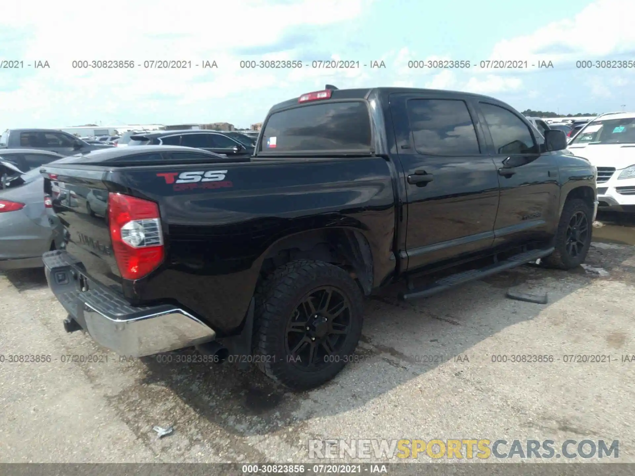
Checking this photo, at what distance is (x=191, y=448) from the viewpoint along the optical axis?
8.29 feet

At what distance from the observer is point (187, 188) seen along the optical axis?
2.39 m

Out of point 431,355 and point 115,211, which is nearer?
point 115,211

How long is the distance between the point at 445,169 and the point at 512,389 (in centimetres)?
165

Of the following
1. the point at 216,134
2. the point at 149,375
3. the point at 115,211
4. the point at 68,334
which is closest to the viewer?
the point at 115,211

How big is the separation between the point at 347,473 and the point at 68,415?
1.73 metres

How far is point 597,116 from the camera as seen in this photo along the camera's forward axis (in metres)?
9.70

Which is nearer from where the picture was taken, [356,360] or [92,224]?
[92,224]

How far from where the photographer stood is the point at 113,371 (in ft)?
11.0

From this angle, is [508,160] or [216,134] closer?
[508,160]

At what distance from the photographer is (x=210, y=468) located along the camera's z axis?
2.38 meters

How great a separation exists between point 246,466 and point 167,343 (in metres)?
0.74

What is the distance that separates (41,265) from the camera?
5.09 m

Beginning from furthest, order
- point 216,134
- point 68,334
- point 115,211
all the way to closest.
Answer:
point 216,134, point 68,334, point 115,211

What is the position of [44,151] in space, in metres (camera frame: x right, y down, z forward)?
(-4.70, -1.49, 8.12)

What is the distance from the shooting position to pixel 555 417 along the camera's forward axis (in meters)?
2.72

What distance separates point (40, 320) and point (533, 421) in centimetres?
409

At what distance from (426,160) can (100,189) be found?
2.26 metres

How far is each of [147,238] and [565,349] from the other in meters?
3.07

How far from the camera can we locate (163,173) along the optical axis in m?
2.37

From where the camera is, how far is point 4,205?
4.96 m

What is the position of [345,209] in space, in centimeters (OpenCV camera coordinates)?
(18, -18, 300)

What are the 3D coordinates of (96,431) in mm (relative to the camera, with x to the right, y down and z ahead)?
(-1260, 1103, 2691)
